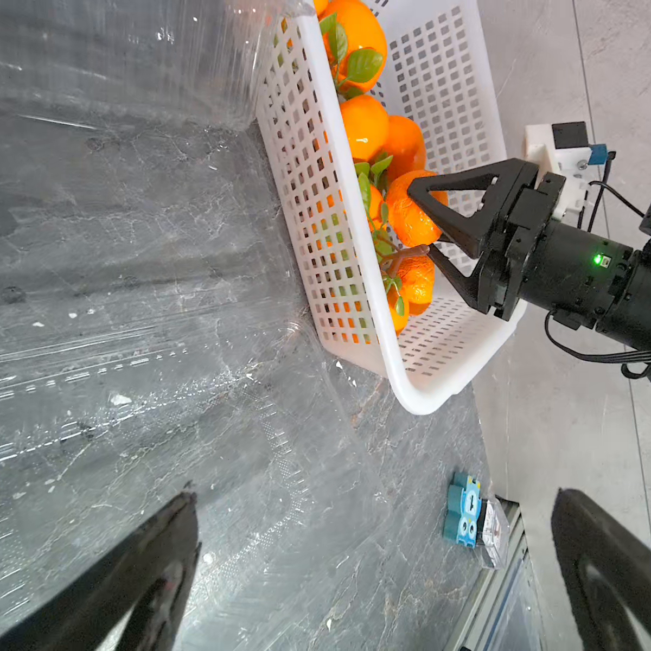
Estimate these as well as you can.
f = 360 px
Q: Project the fingertip-to-small blue clock at <462, 510> vector onto the approach axis: how long is it? Round it.
A: 22 centimetres
Q: How much left-right adjustment before the fingers are lined up with the small blue clock at <462, 510>? Round it.
A: 10 centimetres to the right
